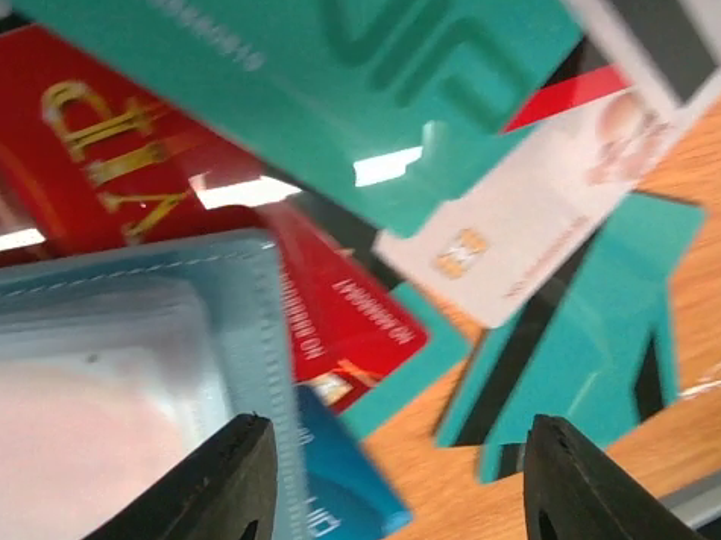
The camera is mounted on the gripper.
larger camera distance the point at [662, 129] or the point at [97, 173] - the point at [662, 129]
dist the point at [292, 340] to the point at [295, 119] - 4.9 centimeters
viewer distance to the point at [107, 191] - 9.5 centimeters
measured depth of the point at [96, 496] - 11.5 centimeters
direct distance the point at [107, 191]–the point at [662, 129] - 11.7 centimeters
